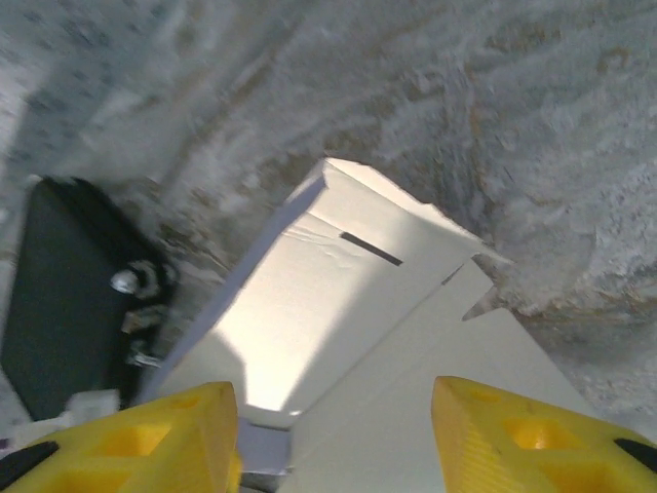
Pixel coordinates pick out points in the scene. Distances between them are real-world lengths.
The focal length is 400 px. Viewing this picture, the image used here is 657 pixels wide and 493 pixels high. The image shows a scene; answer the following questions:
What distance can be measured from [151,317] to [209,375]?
18.7cm

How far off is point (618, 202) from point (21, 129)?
2.058 feet

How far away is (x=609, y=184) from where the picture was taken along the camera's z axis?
0.723 ft

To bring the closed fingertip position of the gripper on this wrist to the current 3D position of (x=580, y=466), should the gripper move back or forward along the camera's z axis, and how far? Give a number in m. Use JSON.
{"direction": "back", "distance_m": 0.035}

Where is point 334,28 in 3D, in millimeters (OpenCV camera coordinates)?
(3, -165, 300)

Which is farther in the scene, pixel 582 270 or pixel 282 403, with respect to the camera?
pixel 282 403

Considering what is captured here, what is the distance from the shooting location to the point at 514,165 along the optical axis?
0.803 ft

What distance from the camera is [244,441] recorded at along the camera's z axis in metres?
0.309

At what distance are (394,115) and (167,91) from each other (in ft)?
0.834

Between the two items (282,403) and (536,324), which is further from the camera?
(282,403)

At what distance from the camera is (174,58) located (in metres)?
0.398

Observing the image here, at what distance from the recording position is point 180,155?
40.6 cm

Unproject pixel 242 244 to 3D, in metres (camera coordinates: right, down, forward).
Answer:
(-0.081, -0.002, 0.372)

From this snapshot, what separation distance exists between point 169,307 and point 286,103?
0.843 feet

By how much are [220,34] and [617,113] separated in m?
0.319

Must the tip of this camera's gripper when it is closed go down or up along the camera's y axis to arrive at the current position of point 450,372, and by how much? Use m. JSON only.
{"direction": "down", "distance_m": 0.048}

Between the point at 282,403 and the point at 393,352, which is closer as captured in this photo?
the point at 393,352

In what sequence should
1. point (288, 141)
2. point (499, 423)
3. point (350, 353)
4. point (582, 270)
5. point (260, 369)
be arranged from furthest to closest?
1. point (288, 141)
2. point (350, 353)
3. point (260, 369)
4. point (582, 270)
5. point (499, 423)

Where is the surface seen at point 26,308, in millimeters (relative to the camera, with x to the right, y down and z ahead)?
(-368, 75, 480)

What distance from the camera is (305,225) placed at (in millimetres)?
207

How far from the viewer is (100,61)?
45.3 cm

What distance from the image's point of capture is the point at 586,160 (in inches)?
8.86

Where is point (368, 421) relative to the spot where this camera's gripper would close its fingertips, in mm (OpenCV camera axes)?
(27, 92, 198)

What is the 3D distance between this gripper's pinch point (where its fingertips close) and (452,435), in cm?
2.7

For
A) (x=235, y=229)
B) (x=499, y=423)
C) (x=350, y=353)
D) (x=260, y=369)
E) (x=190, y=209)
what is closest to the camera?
(x=499, y=423)

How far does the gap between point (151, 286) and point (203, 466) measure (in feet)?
1.163

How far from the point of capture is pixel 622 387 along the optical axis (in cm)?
22.7
